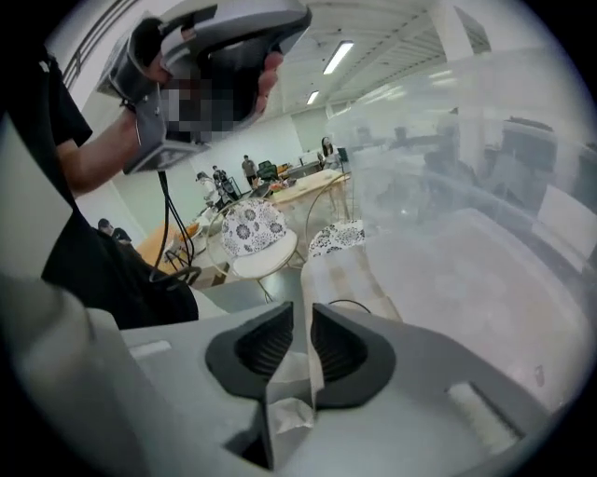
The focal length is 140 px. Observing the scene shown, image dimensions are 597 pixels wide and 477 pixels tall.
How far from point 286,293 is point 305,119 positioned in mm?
5892

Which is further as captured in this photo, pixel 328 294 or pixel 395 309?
pixel 328 294

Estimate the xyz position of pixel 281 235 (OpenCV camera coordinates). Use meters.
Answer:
(-0.129, 0.013, 0.838)

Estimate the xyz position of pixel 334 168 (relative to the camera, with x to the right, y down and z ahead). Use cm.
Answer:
(79.6, -163.3, 329.9)

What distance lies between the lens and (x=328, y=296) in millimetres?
273

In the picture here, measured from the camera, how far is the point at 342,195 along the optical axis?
5.632 ft

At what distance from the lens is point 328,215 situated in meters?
2.390

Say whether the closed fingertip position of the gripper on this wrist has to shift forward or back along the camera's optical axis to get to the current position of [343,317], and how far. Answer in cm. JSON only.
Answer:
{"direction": "back", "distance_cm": 2.1}

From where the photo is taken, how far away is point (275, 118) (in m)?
4.285

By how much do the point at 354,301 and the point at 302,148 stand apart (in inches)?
235.18

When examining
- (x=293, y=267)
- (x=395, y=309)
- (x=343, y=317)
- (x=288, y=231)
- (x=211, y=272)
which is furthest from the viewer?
(x=211, y=272)

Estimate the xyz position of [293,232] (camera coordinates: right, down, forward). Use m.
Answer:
(-0.055, -0.004, 0.829)

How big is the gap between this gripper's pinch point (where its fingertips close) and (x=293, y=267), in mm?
1191

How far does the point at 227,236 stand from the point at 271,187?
0.905 metres

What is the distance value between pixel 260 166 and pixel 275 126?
110.30 inches

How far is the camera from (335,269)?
0.323 meters

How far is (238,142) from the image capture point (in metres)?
4.380

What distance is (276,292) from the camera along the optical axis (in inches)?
43.31

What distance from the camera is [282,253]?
734mm

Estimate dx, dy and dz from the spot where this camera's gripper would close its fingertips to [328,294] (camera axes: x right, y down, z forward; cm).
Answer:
(6.2, 7.6, 17.0)

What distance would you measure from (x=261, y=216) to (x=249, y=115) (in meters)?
0.807

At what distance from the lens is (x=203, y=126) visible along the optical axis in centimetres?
9.4

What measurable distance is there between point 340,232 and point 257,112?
64.4 cm

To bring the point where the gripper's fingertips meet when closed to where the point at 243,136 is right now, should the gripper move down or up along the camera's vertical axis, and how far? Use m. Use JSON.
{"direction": "up", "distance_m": 3.599}

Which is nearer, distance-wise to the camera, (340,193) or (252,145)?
(340,193)

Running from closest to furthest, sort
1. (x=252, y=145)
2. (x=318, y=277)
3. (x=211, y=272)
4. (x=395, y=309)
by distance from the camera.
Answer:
(x=395, y=309), (x=318, y=277), (x=211, y=272), (x=252, y=145)

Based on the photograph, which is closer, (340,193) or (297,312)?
(297,312)
